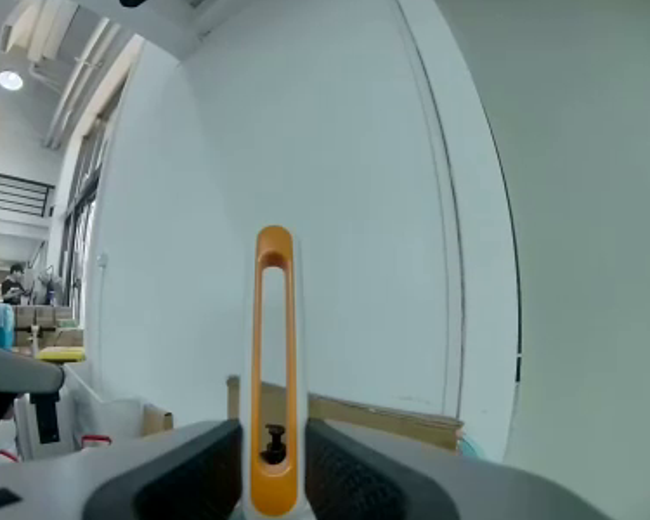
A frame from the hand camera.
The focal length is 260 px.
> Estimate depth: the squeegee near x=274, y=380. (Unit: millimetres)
The depth is 612 mm.
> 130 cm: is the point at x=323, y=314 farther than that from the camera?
No
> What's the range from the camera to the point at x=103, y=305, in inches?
The point at x=103, y=305 sits about 50.5 in away.
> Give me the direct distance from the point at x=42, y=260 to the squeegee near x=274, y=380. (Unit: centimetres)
About 566.9 cm.
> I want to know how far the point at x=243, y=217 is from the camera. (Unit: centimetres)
77.6 cm.
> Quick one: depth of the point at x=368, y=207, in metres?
It's 0.601 m away.
